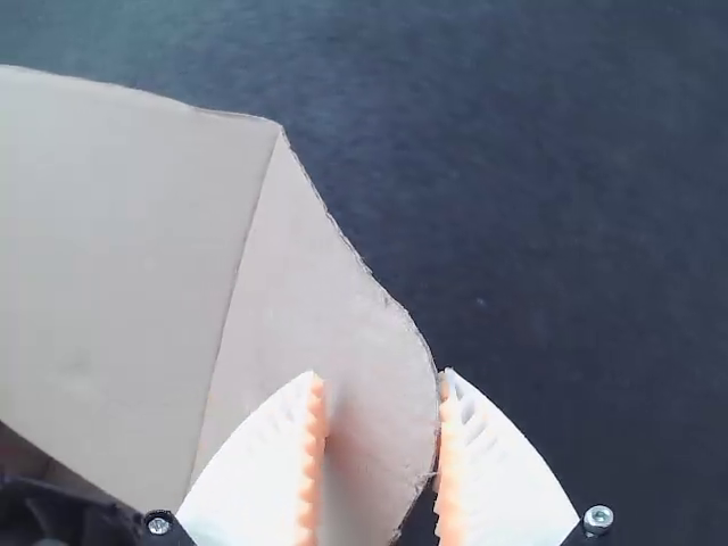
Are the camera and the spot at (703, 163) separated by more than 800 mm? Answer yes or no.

No.

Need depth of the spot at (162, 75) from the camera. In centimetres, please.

37.6 cm.

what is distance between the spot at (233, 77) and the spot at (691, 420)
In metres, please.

0.344 m.

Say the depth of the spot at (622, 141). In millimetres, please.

362 mm.

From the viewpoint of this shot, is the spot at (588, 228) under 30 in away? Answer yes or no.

Yes.

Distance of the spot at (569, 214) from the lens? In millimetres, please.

337 mm.

